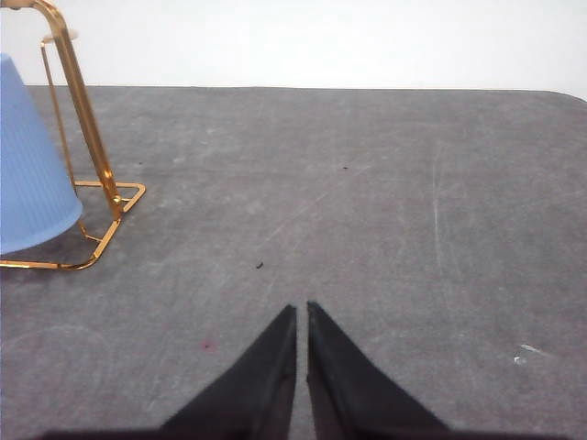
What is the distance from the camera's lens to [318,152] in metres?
0.48

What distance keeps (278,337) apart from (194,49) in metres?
0.66

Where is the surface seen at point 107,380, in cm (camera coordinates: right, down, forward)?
(-10.8, 9.0, 23.2)

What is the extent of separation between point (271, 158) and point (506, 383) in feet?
1.05

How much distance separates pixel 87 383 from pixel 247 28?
56.4cm

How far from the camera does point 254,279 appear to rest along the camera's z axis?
0.987ft

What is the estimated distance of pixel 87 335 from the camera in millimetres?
258

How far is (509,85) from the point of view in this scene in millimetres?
673

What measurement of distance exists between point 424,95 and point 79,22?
0.55 m

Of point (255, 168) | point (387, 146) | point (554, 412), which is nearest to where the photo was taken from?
point (554, 412)

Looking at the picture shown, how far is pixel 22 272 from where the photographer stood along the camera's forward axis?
12.07 inches

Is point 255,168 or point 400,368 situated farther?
point 255,168

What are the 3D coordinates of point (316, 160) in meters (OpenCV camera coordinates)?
(0.017, -0.065, 0.462)

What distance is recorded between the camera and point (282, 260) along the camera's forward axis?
0.32m

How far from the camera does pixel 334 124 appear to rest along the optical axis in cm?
55.3

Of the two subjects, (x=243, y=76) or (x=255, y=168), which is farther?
(x=243, y=76)

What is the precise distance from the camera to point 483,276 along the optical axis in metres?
0.30

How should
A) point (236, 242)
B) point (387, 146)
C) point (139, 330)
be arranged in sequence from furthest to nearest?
point (387, 146), point (236, 242), point (139, 330)

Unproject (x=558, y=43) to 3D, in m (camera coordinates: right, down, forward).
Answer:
(0.392, -0.268, 0.635)

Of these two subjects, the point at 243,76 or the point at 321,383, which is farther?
the point at 243,76

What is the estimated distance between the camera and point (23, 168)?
0.838 feet

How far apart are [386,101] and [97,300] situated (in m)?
0.50

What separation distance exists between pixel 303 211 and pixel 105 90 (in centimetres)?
47.9
